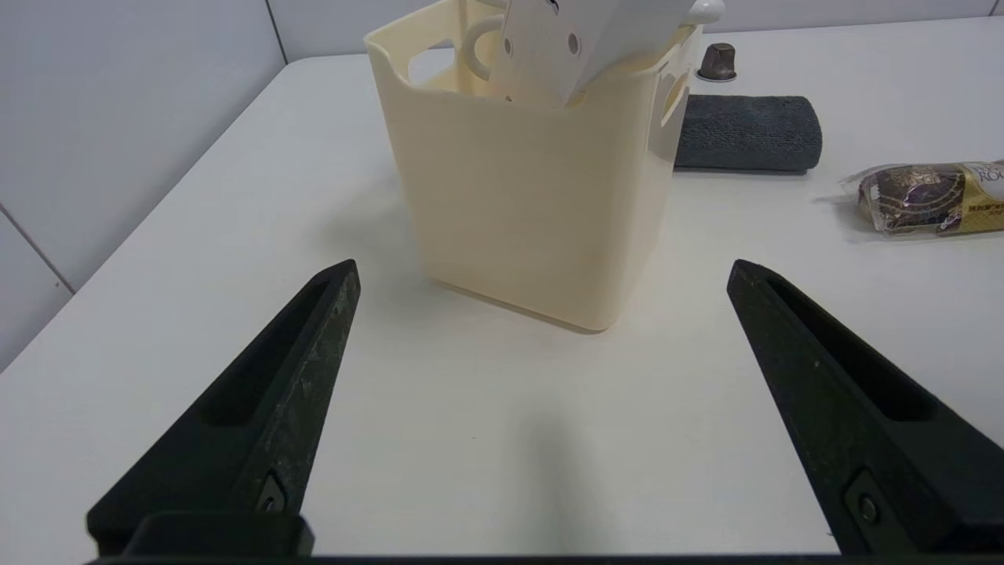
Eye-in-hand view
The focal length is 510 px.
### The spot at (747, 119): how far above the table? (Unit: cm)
3.3

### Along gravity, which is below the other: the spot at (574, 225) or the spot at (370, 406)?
spot at (370, 406)

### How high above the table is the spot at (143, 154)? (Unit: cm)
3.0

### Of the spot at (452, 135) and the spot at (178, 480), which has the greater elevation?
spot at (178, 480)

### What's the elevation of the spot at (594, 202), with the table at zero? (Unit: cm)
6.9

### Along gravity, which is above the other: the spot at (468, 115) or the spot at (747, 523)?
spot at (468, 115)

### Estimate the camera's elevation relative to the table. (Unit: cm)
18.6

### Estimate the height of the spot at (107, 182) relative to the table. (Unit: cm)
3.4

